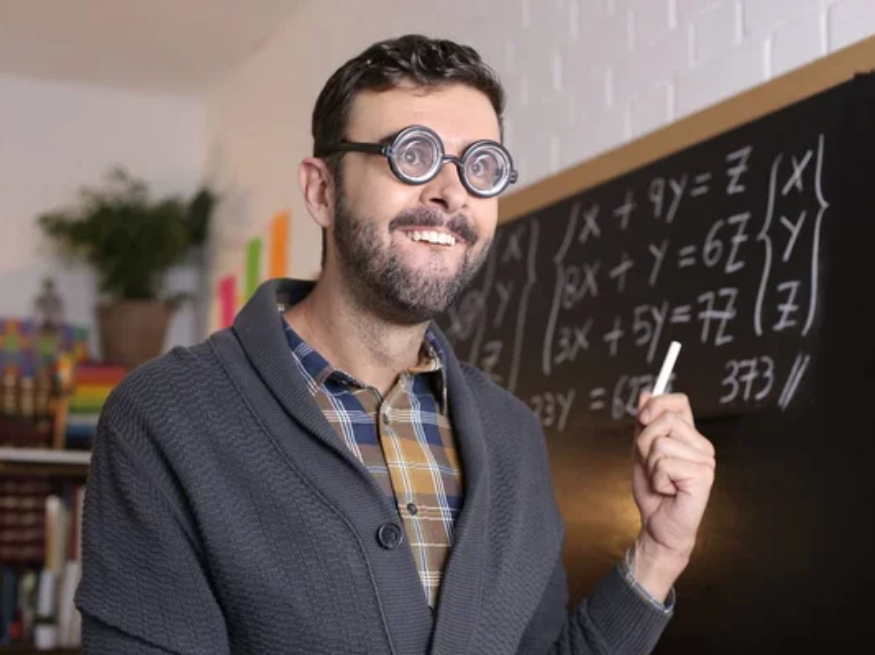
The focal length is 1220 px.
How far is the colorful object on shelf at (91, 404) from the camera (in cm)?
417.8
